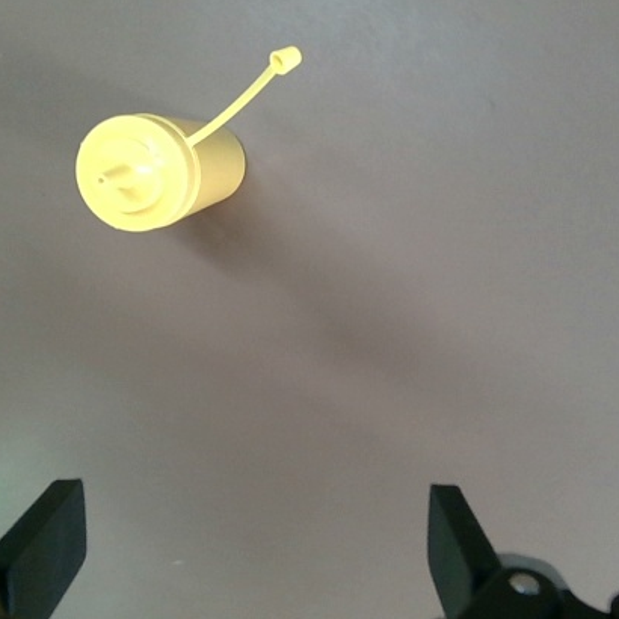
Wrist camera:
Would the gripper still be short of the yellow squeeze bottle after advancing 6cm in the direction it points?
[A] No [B] Yes
=> [B]
so is the yellow squeeze bottle left of the tool tip or what
[A] No [B] Yes
=> [B]
To have my jaws aim straight at the yellow squeeze bottle, which way in my camera view: up or down?
[A] down [B] up
=> [B]
